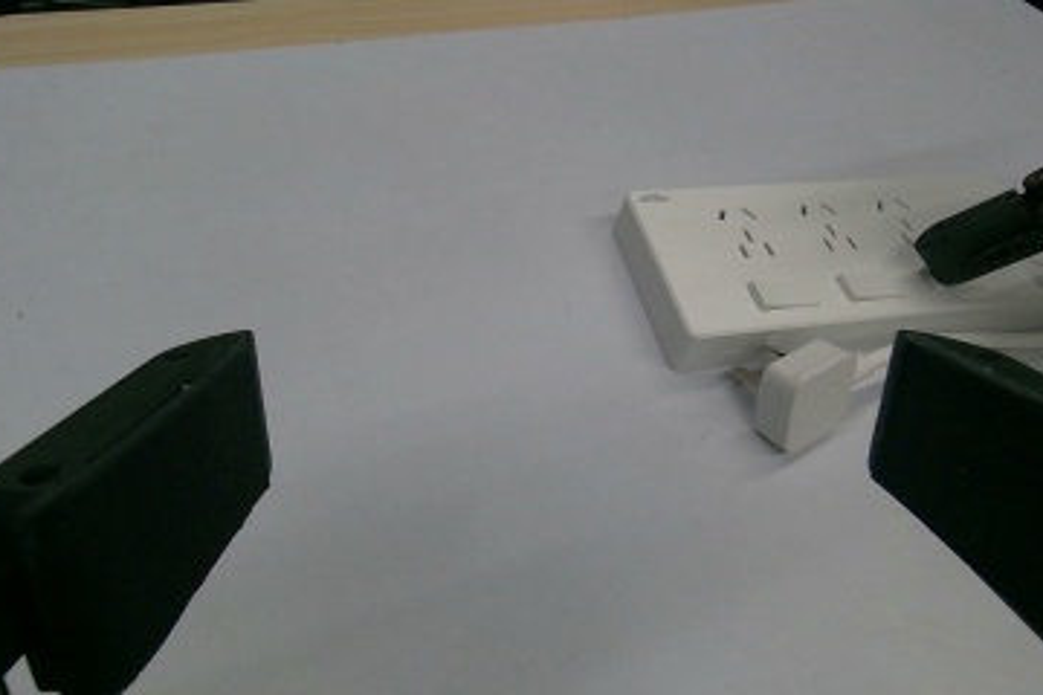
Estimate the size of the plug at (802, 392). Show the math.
Real span: about 4.2 cm
Edge pixels: (777, 445), (827, 344)
Apparent span = sqrt((827 - 777)^2 + (445 - 344)^2) = 113 px
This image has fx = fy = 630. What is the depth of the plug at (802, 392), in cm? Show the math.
Depth = focal length * real span / apparent span = 630 * 4.2 / 113 = 23.4 cm
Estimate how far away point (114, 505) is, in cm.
6.2
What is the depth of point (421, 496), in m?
0.211
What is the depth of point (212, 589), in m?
0.185
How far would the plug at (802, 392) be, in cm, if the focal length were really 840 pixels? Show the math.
Depth = focal length * real span / apparent span = 840 * 4.2 / 113 = 31.2 cm
